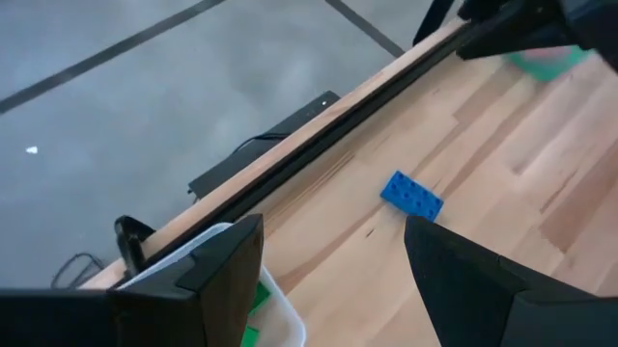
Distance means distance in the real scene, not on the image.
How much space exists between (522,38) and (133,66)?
165.8 centimetres

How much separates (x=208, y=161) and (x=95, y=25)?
39.30 inches

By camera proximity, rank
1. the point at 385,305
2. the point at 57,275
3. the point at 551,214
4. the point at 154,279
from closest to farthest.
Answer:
the point at 154,279, the point at 385,305, the point at 551,214, the point at 57,275

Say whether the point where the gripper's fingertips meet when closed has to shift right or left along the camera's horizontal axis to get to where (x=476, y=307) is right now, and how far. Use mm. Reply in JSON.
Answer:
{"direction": "right", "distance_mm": 27}

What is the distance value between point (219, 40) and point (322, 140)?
1.430 m

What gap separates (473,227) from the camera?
0.362 meters

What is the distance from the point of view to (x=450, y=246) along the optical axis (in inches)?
3.16

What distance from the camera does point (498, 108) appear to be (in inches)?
17.19

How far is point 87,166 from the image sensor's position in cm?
126.7

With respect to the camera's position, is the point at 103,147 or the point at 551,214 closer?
the point at 551,214

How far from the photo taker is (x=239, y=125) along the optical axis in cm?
137.3

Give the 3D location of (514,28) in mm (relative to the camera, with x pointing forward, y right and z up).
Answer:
(216, 142, 103)

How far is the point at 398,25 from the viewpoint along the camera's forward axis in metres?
1.712

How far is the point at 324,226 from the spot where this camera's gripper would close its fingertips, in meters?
0.245

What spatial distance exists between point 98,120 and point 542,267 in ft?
5.235

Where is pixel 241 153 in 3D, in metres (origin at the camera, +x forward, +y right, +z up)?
(0.767, -0.169, 0.056)

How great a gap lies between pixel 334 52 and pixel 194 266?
1.656 metres

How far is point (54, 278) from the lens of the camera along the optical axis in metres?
1.089

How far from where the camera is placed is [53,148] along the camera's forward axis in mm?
1290

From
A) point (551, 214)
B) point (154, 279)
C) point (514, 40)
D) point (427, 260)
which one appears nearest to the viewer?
point (154, 279)

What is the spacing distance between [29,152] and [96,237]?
1.665ft

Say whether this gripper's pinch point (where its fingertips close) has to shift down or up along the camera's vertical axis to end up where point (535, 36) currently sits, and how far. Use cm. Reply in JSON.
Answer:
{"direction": "up", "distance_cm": 11.5}

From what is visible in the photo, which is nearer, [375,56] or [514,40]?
[514,40]

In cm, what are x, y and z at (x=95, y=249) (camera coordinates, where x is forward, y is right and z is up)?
(113.3, -79.0, -26.6)

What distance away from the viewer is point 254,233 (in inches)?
3.56

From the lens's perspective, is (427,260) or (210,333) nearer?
(210,333)

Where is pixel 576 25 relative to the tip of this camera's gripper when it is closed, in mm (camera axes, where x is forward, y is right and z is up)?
(49, 126, 97)
